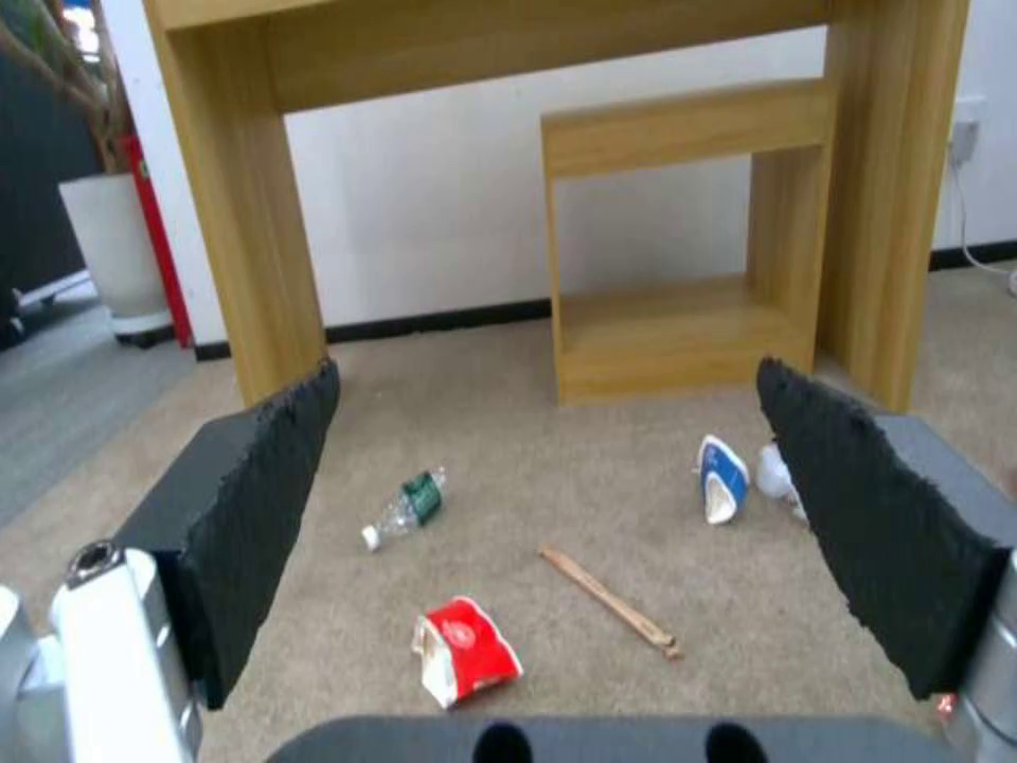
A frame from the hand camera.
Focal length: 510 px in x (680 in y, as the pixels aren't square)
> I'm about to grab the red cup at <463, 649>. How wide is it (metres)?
0.111m wide.
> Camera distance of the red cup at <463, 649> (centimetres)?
66.0cm, roughly.
